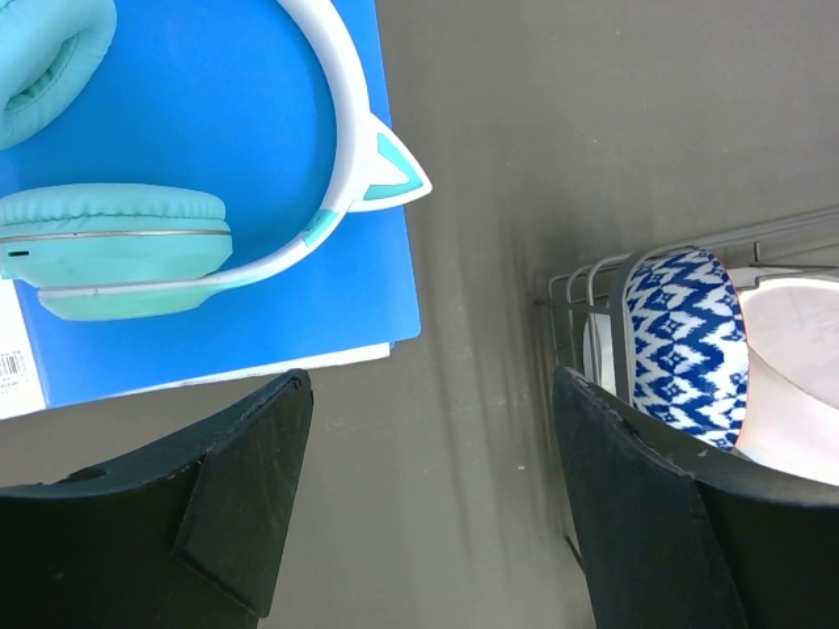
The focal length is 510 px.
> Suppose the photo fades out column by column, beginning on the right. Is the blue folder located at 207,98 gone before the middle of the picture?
no
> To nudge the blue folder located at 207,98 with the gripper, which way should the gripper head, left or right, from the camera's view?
left
